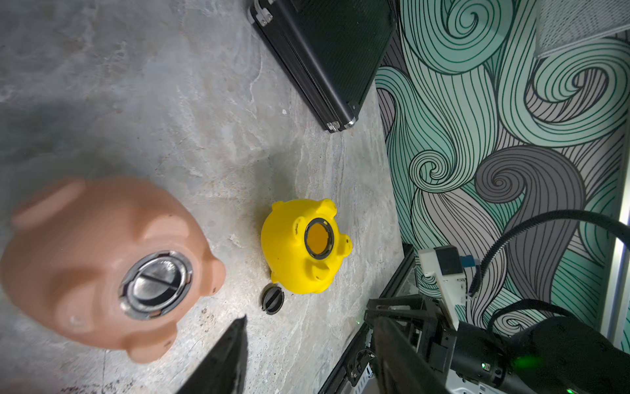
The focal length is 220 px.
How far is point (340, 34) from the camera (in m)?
0.345
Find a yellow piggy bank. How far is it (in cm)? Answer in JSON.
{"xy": [305, 247], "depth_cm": 25.5}
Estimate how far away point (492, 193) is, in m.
0.538
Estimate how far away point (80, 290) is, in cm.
11.8
